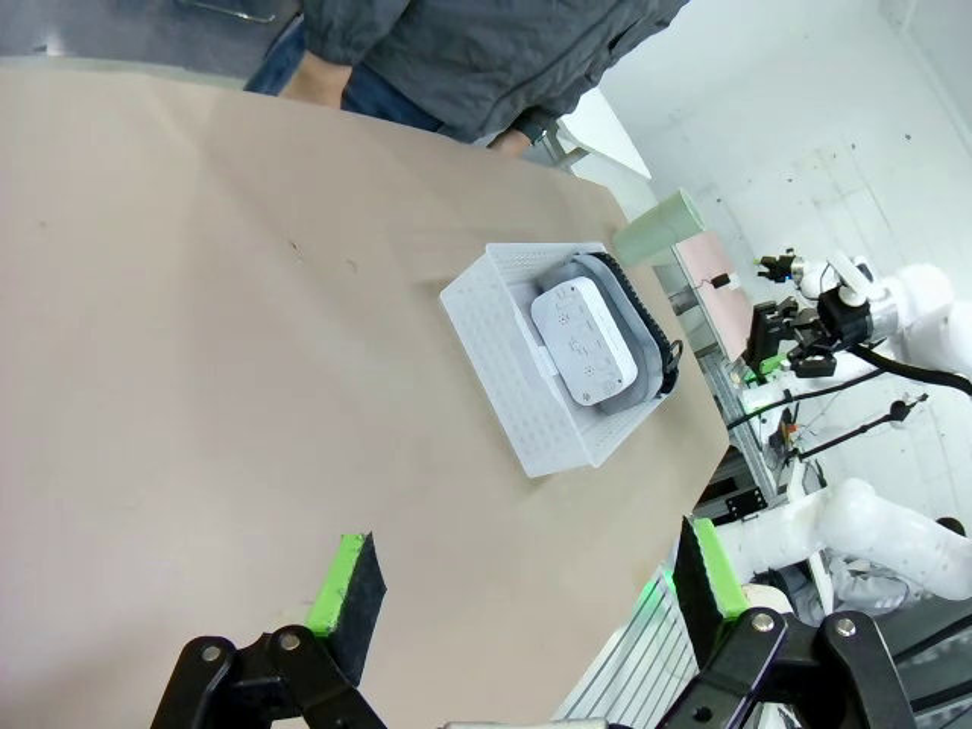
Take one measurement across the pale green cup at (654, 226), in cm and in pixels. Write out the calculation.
Actual size ≈ 7.4 cm
Edge pixels: (647, 211), (665, 248)
Size in pixels = √((665 - 647)² + (248 - 211)²) = 41 px
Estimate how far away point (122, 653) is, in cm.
20.3
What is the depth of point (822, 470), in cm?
282.5
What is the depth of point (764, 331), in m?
0.692
